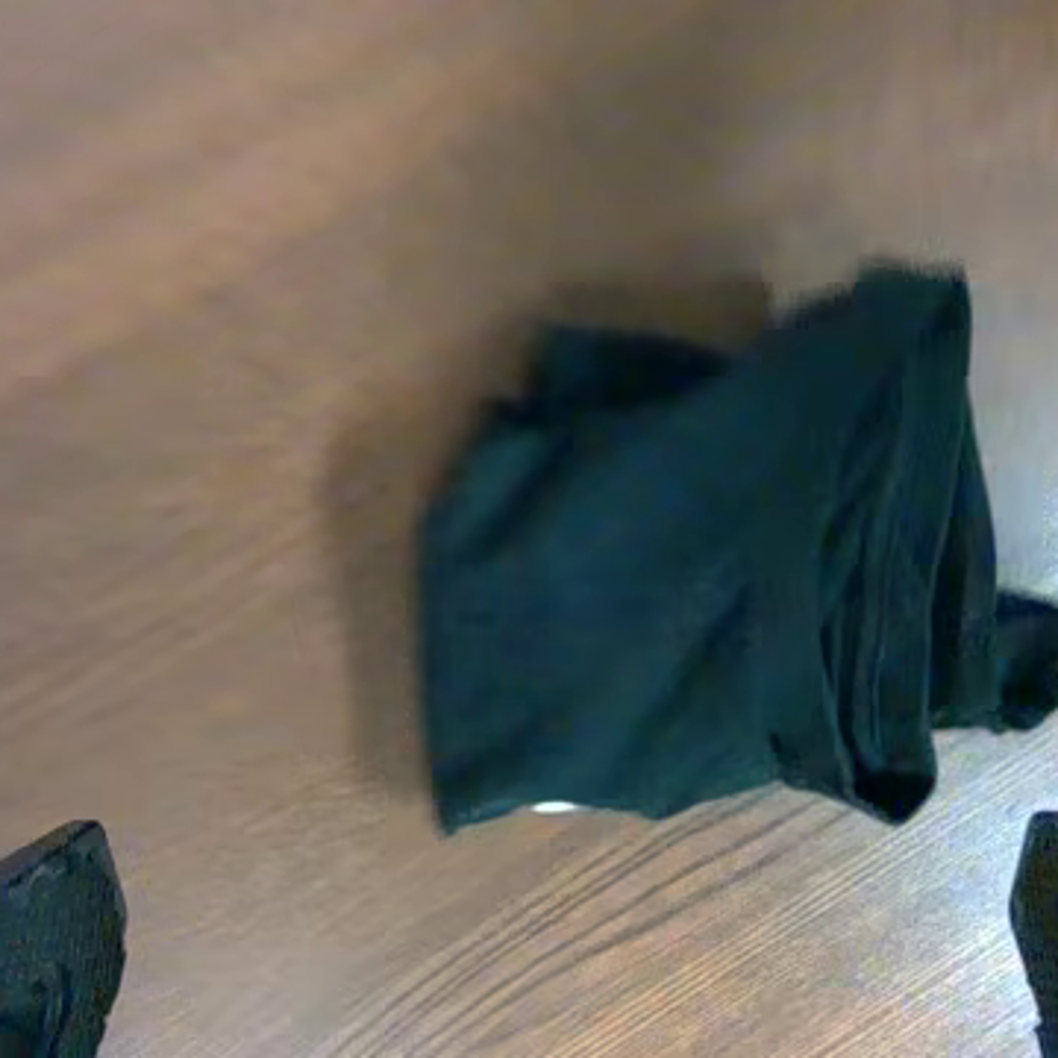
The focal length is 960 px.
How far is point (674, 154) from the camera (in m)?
0.348
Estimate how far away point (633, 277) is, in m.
0.344
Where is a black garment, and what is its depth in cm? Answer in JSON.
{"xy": [721, 618], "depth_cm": 31.9}
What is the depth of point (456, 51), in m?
0.339
